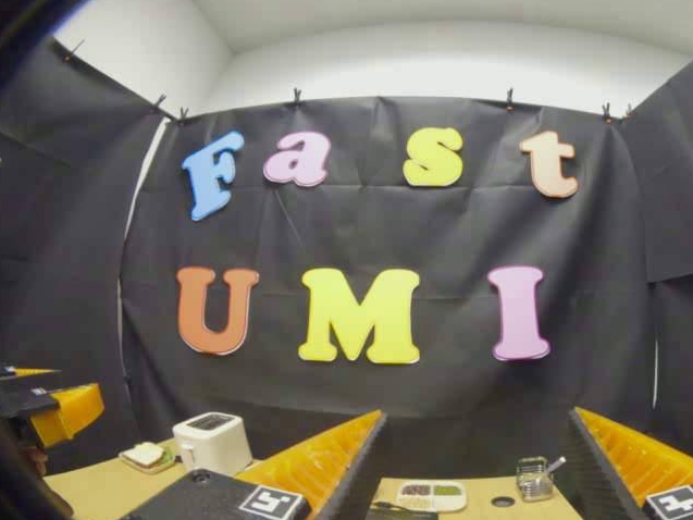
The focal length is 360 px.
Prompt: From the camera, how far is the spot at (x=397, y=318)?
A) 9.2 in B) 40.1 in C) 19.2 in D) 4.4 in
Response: B)

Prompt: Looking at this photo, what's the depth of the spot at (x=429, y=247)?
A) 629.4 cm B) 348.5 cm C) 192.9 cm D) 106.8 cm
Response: D)

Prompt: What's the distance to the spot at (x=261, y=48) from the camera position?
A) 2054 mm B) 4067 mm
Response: A)

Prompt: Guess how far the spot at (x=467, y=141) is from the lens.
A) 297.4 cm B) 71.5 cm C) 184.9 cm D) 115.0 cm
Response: D)

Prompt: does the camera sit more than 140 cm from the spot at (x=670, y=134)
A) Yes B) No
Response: B)

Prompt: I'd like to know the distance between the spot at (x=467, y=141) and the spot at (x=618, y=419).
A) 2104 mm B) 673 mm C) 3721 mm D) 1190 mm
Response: D)

